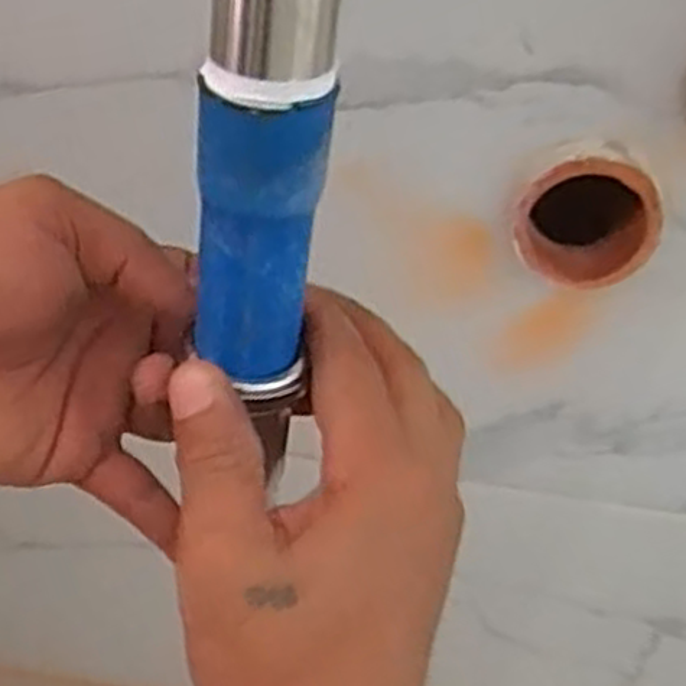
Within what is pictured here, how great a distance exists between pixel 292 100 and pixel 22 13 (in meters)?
0.237

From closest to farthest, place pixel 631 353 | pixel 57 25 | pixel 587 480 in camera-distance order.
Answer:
pixel 57 25
pixel 631 353
pixel 587 480

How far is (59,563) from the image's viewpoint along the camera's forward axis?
638mm

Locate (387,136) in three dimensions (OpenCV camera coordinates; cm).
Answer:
(1.9, -9.0, 45.1)

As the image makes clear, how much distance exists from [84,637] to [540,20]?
19.32 inches

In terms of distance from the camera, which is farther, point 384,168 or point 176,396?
point 384,168

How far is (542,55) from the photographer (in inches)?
16.86

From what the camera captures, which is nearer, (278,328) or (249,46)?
(249,46)

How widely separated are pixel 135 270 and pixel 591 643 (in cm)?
45.3

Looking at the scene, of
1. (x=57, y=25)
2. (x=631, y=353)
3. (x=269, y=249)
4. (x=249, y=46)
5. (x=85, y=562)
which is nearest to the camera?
(x=249, y=46)

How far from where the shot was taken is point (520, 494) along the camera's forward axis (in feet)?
1.872

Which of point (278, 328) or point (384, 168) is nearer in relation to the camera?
point (278, 328)

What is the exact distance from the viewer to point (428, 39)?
1.394 feet

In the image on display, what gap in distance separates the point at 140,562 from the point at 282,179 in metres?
0.426

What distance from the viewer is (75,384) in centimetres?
32.5

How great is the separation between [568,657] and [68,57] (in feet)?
1.535

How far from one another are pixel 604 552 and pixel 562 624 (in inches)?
2.59

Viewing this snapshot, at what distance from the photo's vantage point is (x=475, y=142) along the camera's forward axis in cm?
45.1

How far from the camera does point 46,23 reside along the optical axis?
1.433 feet

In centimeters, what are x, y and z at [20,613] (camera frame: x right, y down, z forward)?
(-22.1, 18.5, 67.3)

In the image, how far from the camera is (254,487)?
0.277 meters

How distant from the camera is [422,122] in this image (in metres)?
0.446

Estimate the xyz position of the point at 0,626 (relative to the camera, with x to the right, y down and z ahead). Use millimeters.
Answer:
(-239, 198, 685)
